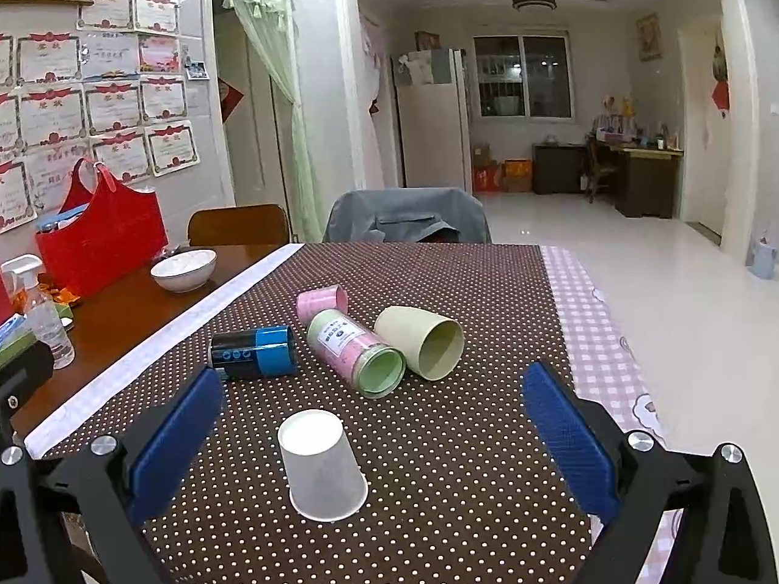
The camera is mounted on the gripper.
If the camera pans right, will the red bag seen at (x=120, y=233) drift toward the middle of the frame?
Answer: no
Does the pale green cup seen at (x=416, y=332) miss out on being the more distant of it and the white paper cup seen at (x=327, y=484) from the lens?
Answer: no
Suppose a robot drags the red bag seen at (x=120, y=233) a little to the left. Relative to the image, is that away from the centre or toward the centre?
Answer: away from the centre
If a loop walks image rows from top to bottom, which of the pale green cup seen at (x=416, y=332) or the white paper cup seen at (x=327, y=484) does it hit last?
Answer: the white paper cup
